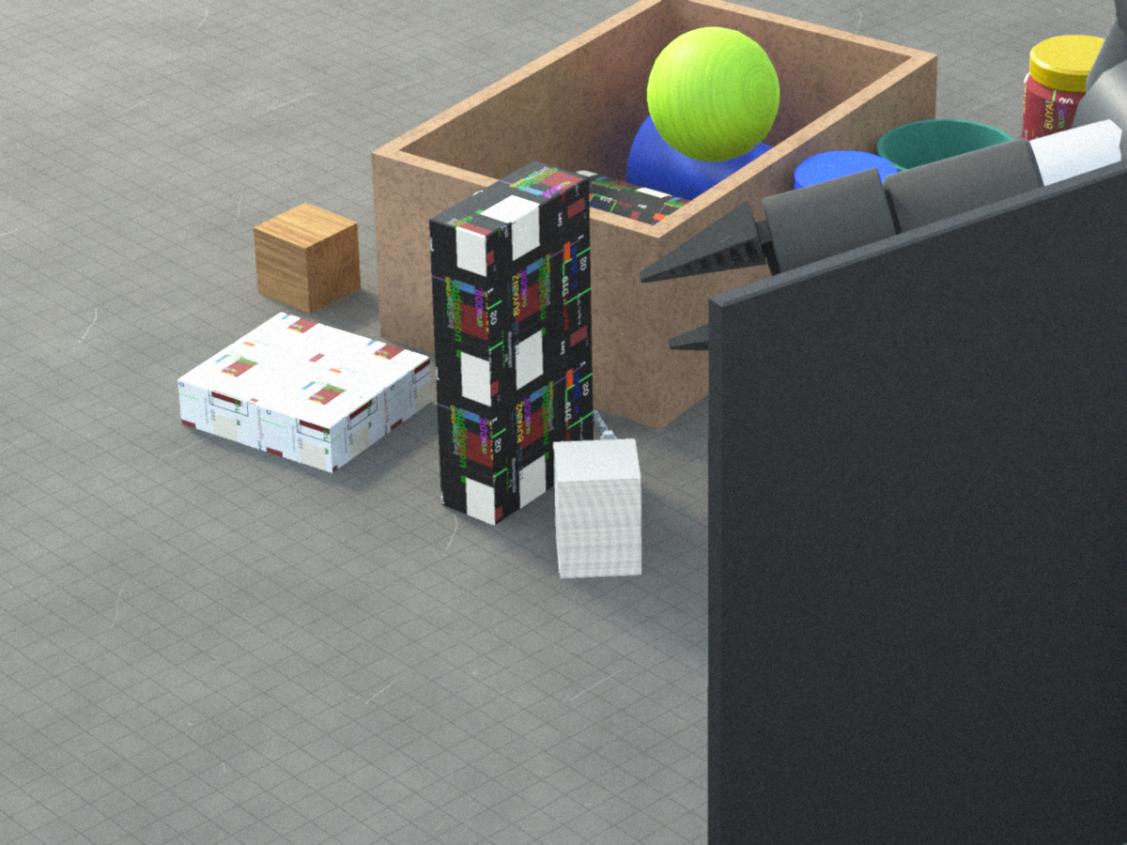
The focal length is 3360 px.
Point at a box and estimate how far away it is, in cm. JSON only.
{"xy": [305, 391], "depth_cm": 187.0}
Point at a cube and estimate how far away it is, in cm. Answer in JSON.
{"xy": [307, 257], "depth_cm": 199.9}
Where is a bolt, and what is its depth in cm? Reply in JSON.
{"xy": [602, 427], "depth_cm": 187.7}
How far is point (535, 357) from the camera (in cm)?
178.2
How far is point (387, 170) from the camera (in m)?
1.928
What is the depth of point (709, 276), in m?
1.884
